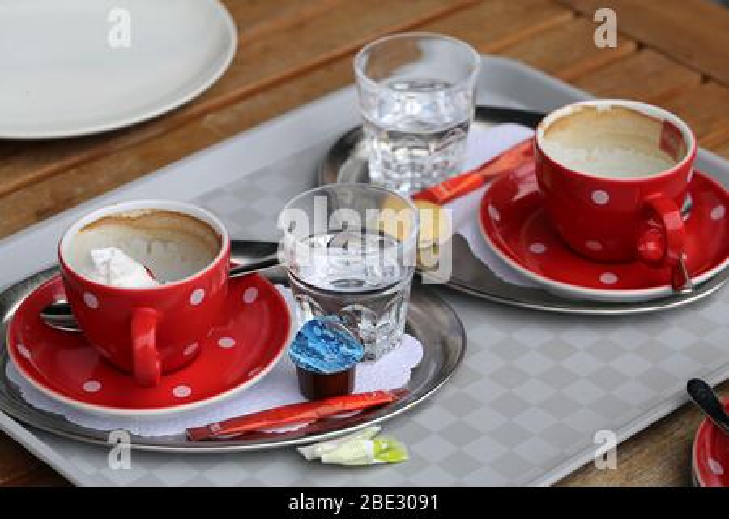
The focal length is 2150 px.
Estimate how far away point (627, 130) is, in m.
1.169
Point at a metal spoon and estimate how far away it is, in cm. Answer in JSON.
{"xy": [238, 253], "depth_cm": 114.1}
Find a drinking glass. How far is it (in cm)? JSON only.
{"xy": [352, 260], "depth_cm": 109.0}
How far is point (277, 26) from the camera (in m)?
1.414
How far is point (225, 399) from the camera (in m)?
1.033
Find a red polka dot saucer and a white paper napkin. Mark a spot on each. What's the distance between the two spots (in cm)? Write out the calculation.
Red polka dot saucer: pixel (177, 390), depth ≈ 104.4 cm
White paper napkin: pixel (243, 401), depth ≈ 104.5 cm
Gap in the image plane ≈ 3.3 cm
Depth gap = 104.5 − 104.4 = 0.1 cm
Straight-line distance = √(gap in the image plane² + depth gap²) = √(3.3² + 0.1²) = 3.3 cm
